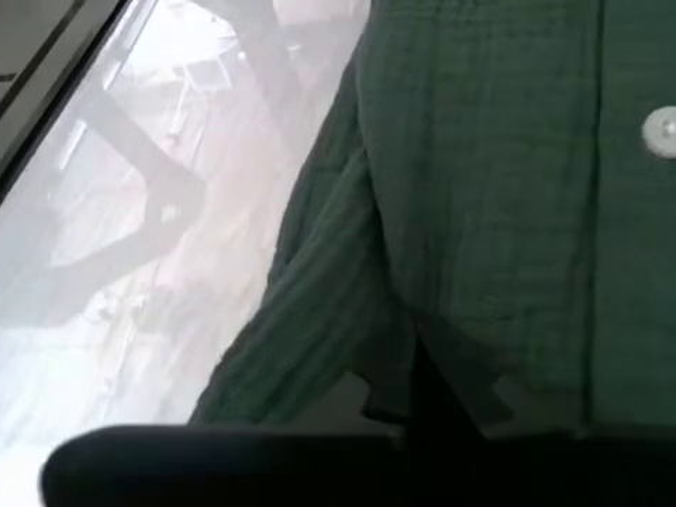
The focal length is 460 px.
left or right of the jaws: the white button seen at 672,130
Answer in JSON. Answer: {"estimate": "right"}
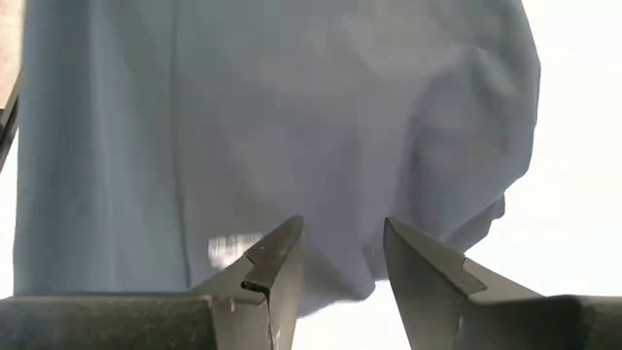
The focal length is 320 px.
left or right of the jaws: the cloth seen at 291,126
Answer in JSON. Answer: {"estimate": "left"}
